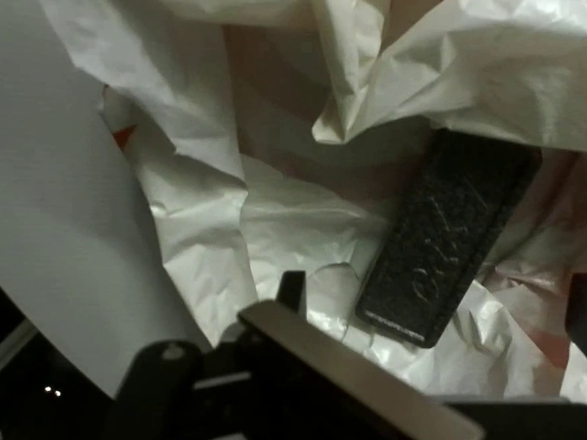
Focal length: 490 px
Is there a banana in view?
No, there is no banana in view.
Give me the range from the camera to the black rectangular slab @ (444, 238).
Roughly 24.2 centimeters
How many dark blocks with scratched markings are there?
There is one dark block with scratched markings.
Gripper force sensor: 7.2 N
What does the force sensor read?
7.2 N
Tell me how far into the scene pixel (437, 244) sits, measured from the camera.
Roughly 24.5 centimeters
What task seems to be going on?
The gripper seems to be reaching for a dark block lying on crumpled paper.
